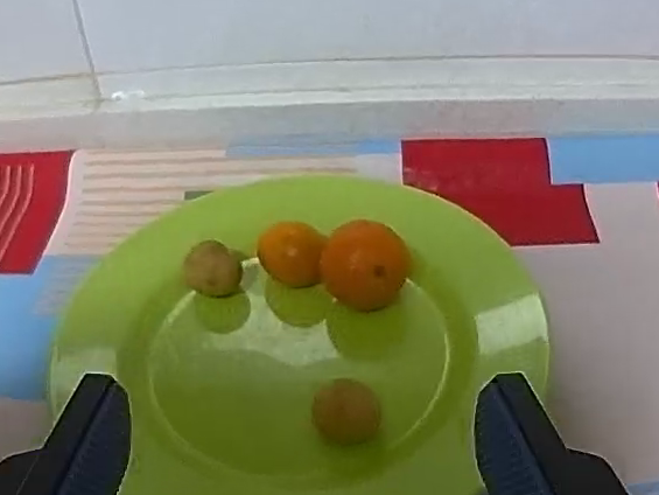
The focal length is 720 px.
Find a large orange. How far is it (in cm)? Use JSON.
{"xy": [365, 263], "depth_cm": 30.9}
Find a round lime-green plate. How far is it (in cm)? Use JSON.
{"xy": [230, 462], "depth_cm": 26.8}
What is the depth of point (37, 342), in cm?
33.3
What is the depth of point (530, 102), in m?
0.394
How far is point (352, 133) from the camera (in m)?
0.416
